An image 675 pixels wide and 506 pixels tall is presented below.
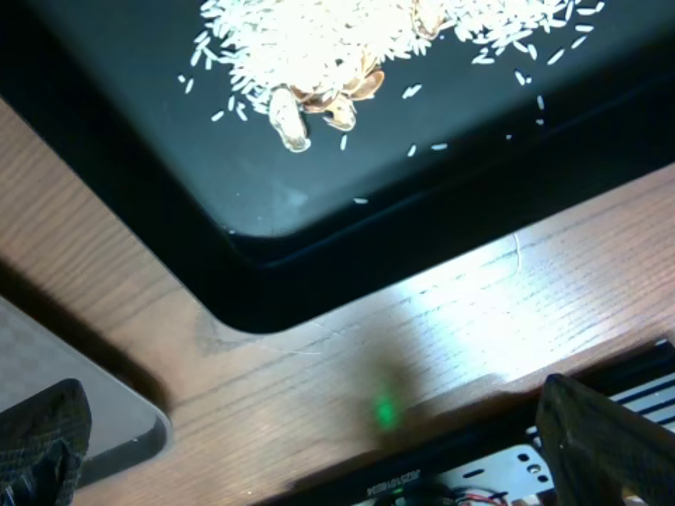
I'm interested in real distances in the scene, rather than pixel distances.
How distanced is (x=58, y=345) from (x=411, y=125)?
0.235 meters

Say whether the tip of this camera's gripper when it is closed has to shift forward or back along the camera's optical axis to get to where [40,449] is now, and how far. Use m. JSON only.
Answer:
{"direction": "back", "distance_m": 0.017}

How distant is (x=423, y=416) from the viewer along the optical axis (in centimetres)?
32.8

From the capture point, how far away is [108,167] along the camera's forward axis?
17.2 cm

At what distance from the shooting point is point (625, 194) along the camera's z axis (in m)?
0.226

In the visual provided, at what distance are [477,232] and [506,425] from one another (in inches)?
7.68

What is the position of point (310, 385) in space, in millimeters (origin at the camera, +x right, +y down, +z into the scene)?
(-19, 88, 301)

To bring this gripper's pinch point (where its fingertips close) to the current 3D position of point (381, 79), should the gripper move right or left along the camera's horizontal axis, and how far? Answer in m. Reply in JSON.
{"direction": "right", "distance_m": 0.025}

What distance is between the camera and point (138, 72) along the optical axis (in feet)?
0.577

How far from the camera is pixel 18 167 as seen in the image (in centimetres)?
19.8

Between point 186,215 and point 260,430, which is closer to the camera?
point 186,215

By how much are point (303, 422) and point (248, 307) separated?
0.480ft

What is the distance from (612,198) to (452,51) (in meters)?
0.112

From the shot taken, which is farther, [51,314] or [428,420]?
[428,420]

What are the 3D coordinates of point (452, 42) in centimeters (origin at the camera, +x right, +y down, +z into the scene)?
(4.4, -8.1, 17.8)

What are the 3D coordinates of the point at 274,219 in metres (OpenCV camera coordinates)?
(-0.031, -0.016, 0.221)

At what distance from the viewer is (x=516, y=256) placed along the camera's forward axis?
245 mm

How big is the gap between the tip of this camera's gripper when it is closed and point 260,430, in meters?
0.258

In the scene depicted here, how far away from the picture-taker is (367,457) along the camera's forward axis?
0.357m

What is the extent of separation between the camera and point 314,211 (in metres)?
0.220

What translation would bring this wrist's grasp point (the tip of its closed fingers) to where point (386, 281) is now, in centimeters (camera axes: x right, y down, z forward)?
(2.7, -2.2, 10.1)

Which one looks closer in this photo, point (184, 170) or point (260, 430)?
point (184, 170)

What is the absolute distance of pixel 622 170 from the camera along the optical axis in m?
0.175

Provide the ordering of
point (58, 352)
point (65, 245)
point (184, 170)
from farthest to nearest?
point (58, 352) → point (65, 245) → point (184, 170)

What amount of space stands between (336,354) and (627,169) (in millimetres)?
180

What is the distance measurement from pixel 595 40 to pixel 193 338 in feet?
0.805

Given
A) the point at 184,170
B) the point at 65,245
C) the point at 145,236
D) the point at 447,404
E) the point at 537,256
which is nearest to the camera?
the point at 145,236
